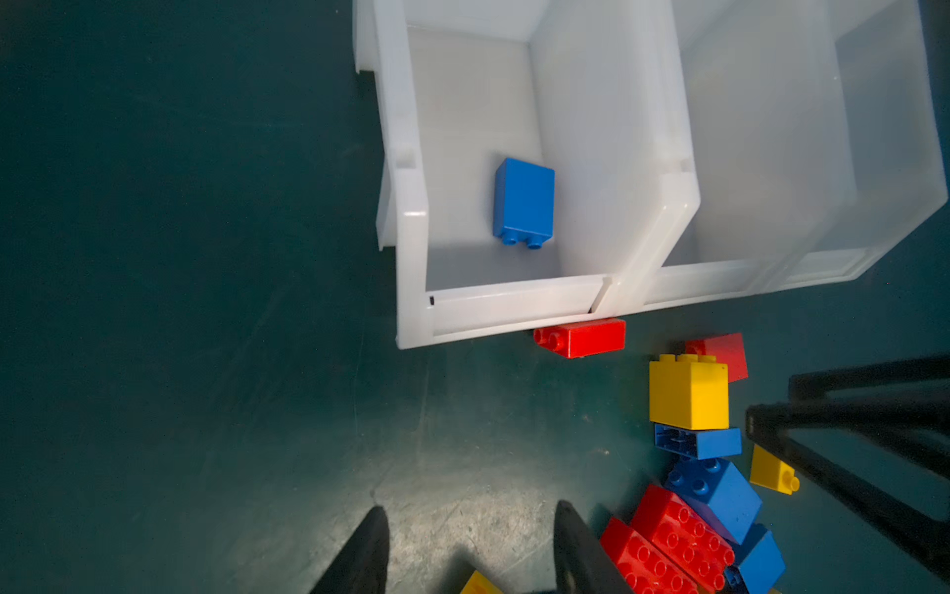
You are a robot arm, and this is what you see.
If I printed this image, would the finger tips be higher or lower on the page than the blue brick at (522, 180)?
Lower
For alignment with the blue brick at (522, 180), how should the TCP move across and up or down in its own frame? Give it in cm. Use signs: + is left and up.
(-3.3, 6.8)
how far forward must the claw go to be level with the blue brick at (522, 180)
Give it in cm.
13.8
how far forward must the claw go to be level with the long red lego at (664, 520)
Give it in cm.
7.0
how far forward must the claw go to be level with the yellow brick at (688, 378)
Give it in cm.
10.5
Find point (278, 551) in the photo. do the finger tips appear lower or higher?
Higher
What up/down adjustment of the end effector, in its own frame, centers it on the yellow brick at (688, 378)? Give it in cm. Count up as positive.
-3.5
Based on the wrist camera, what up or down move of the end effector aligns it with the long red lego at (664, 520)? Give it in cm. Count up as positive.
-11.1
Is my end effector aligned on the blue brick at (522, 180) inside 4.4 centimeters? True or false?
False
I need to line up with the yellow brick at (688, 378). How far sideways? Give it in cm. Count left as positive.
-13.7
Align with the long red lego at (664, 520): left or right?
right
